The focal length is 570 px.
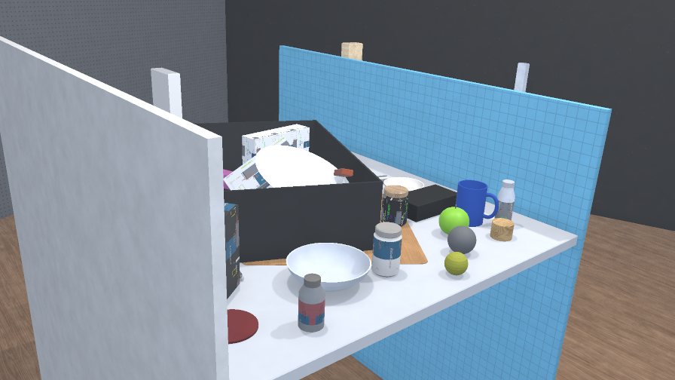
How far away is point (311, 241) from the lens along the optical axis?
129.4 centimetres

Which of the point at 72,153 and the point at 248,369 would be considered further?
the point at 72,153

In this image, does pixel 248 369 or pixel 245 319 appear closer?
pixel 248 369

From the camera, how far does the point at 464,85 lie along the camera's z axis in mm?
1666

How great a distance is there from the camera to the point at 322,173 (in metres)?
1.475

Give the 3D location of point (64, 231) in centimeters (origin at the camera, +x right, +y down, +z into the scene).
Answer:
(-65.3, 9.8, 136.8)

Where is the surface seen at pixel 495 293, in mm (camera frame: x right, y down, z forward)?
(476, 313, 1725)

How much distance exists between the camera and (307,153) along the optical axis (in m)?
1.499

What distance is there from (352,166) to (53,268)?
85.2 cm

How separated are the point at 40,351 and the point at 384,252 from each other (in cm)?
145.7

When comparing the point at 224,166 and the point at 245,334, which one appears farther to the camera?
the point at 224,166

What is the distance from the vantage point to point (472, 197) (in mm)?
1476

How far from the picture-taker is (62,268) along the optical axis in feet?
4.814

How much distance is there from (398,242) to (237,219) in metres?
0.337

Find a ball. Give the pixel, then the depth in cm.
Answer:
(456, 263), 122.3 cm

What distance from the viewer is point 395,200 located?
1.448m

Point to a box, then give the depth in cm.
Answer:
[429,202], 153.0 cm

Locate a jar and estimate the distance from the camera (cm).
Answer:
[386,249], 120.0 cm

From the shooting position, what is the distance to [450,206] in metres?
1.590

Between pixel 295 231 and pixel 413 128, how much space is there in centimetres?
73.2
